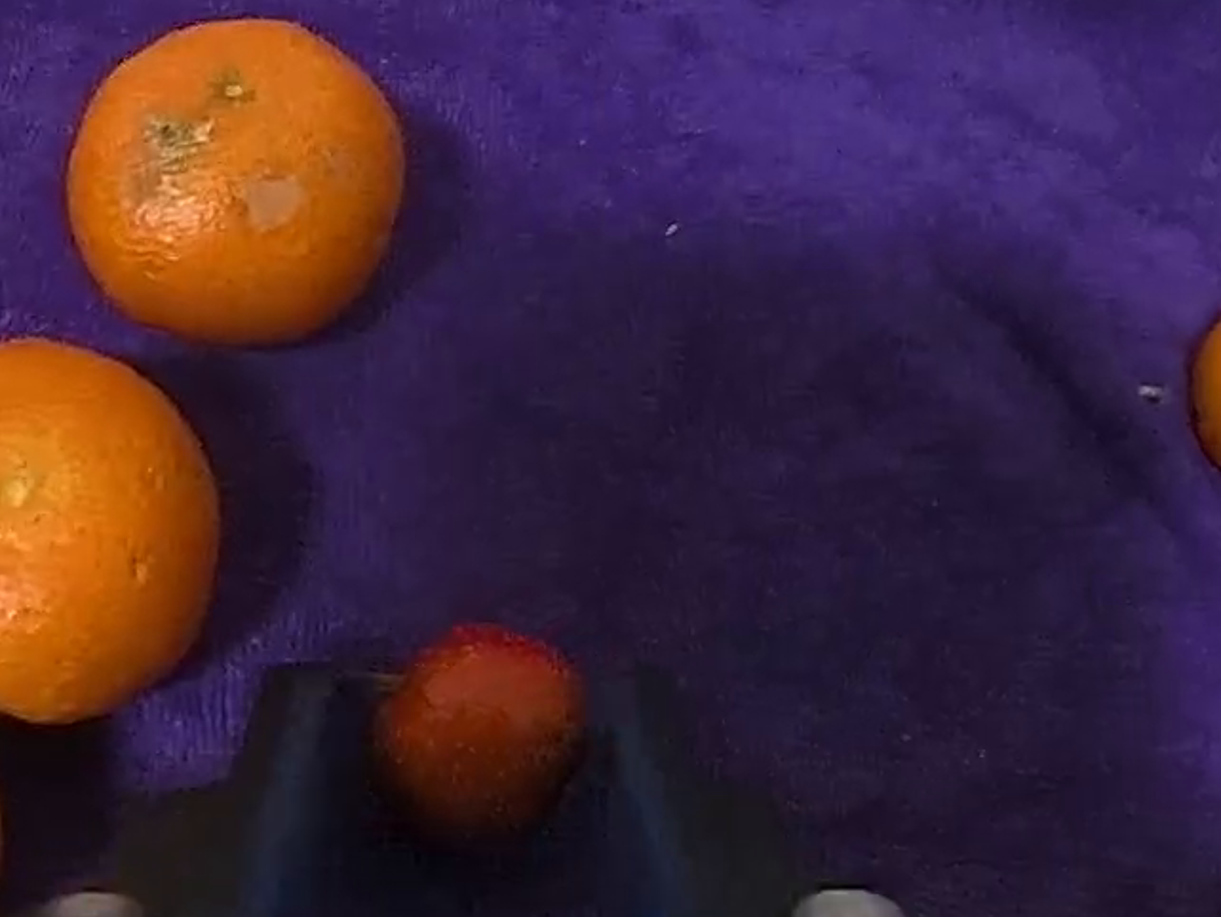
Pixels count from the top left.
1. If you use the purple towel at (847, 170) as a reference, is the small red fruit at (478, 727) on the left or the right in the photo?
A: right
B: left
B
2. which way does the purple towel at (847, 170) move in the image to get to the small red fruit at (478, 727), up or down?
A: down
B: up
A
3. With the gripper camera view in mind, would the small red fruit at (478, 727) be narrower than 0.3in?
A: Yes
B: No
B
4. Select farther or closer: relative to the camera, which way must the small red fruit at (478, 727) move to reach the purple towel at (847, 170)?
A: farther
B: closer
A
